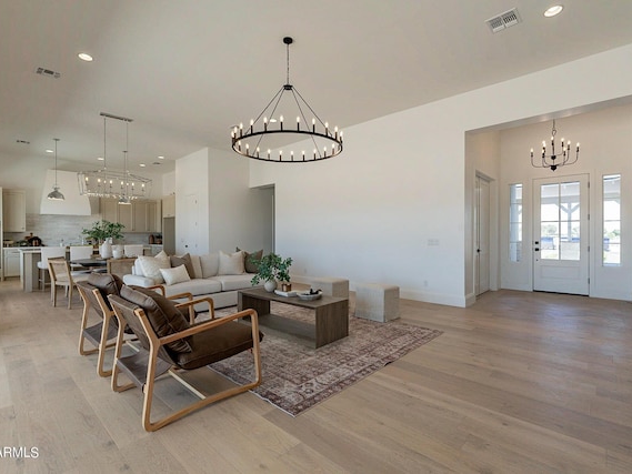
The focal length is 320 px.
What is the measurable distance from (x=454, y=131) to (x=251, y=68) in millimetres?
3294

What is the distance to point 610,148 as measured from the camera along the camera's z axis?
5.90m

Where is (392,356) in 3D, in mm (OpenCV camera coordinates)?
(758, 1188, 3175)

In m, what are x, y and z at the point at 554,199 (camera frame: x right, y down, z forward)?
(4.84, -0.76, 6.53)

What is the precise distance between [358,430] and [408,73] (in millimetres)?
4305

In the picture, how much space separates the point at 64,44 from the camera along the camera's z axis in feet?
11.9

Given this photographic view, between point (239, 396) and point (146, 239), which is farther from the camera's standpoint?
point (146, 239)

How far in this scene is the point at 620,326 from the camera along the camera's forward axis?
13.6ft

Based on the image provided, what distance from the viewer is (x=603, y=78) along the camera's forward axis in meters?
3.92

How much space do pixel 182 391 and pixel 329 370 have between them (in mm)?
1218

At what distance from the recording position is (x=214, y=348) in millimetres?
2342

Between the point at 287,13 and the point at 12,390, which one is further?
the point at 287,13

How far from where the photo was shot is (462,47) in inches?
147

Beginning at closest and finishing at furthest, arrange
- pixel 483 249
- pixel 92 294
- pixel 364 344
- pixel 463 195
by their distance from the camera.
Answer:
pixel 92 294
pixel 364 344
pixel 463 195
pixel 483 249

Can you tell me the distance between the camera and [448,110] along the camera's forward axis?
5.27 metres

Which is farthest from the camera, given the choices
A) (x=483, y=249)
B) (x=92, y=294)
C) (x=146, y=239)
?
(x=146, y=239)

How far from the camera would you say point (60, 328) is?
4.09 metres

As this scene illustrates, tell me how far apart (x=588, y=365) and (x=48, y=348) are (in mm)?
5347

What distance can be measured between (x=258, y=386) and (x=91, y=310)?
400 cm

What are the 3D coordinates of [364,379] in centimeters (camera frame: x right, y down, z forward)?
(41, 120, 271)

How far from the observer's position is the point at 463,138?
5110mm

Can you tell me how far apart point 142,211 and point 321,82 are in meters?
9.08
